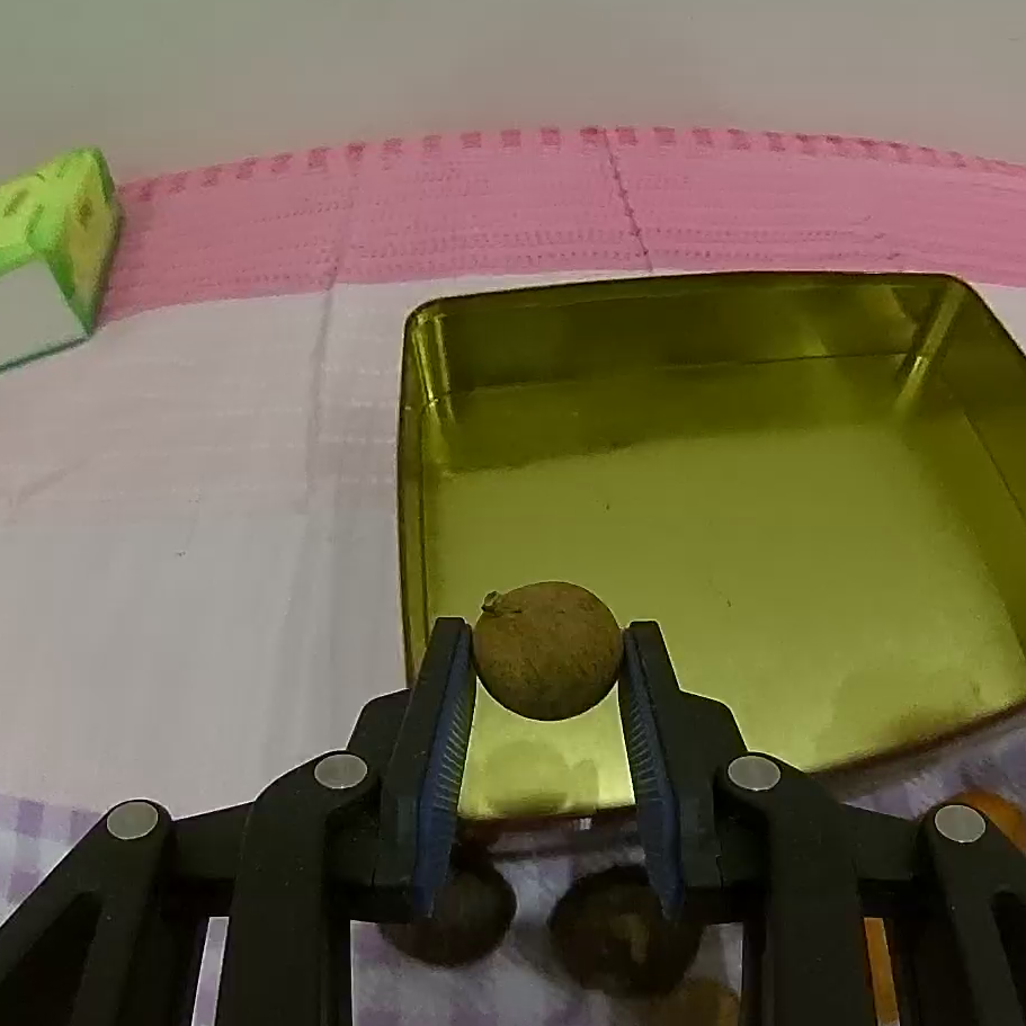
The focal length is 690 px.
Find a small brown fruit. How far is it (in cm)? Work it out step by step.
Pixel: (549, 640)
Opposite edges: (532, 583), (565, 718)
Size in pixels = √((565 − 532)² + (718 − 583)²) = 139 px
Real size ≈ 2.4 cm
Depth = focal length × real size / size in pixels = 690 × 2.4 / 139 = 11.9 cm
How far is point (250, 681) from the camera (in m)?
0.204
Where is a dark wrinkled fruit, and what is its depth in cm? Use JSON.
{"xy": [610, 929], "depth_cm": 13.8}
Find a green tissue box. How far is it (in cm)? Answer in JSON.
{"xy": [17, 288], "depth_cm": 27.4}
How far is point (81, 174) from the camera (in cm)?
32.0
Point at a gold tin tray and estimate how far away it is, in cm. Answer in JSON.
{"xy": [830, 476], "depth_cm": 25.2}
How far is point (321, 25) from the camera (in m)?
0.356
